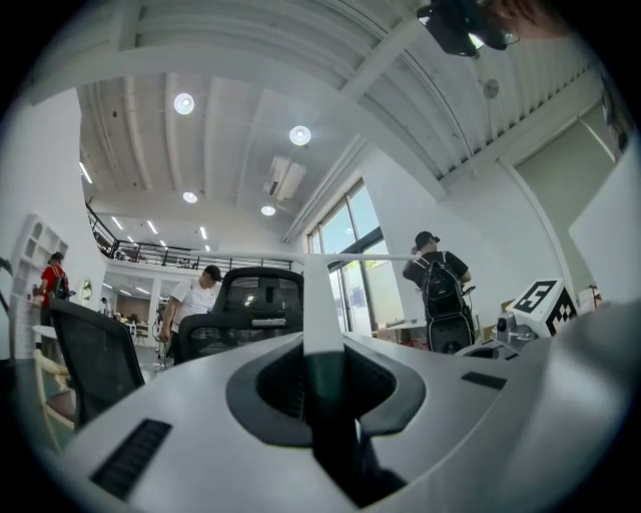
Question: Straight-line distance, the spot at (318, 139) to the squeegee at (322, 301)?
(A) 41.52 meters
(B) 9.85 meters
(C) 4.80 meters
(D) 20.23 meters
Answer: (C)

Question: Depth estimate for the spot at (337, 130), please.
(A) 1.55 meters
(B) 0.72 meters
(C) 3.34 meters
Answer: (C)

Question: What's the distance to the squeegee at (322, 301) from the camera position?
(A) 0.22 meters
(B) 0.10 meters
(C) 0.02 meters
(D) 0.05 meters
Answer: (B)

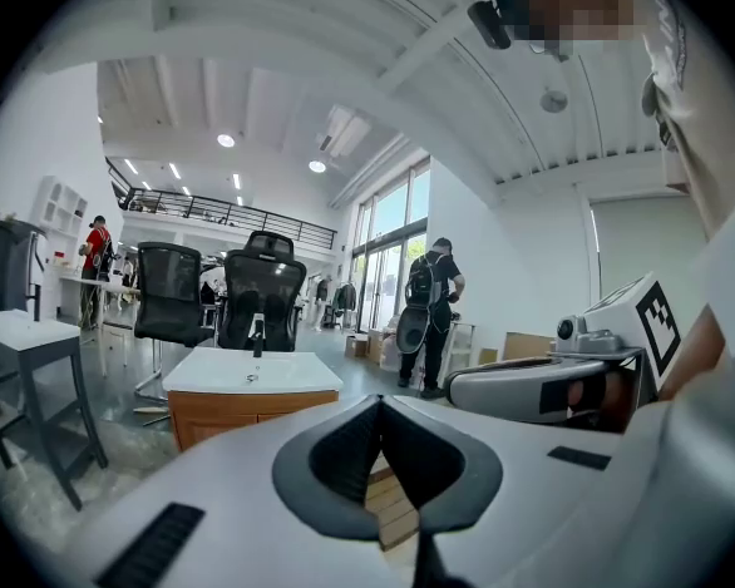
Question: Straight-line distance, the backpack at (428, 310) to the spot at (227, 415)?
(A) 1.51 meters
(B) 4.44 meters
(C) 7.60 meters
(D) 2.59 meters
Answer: (A)

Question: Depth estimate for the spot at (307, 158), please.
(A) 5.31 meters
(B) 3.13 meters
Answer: (A)

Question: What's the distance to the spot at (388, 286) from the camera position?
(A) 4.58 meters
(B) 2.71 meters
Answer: (A)

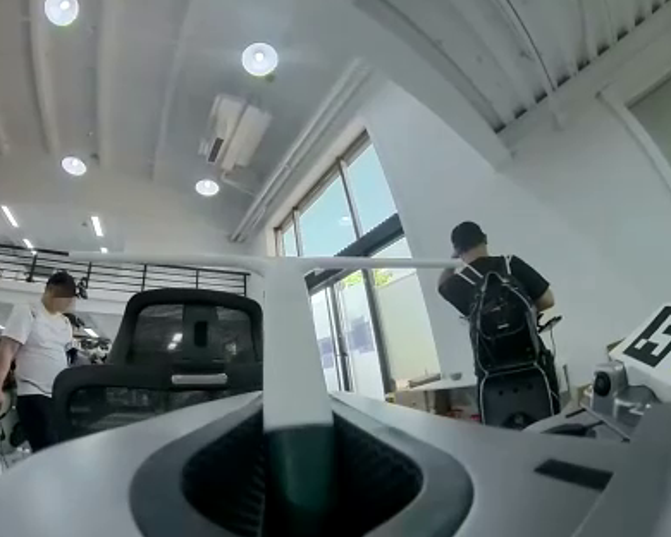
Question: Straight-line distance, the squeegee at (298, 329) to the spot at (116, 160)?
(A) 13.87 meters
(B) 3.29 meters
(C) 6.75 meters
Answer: (C)

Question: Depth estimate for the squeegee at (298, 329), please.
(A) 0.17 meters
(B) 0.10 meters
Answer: (B)

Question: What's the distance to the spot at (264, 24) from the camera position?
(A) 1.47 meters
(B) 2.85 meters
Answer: (B)

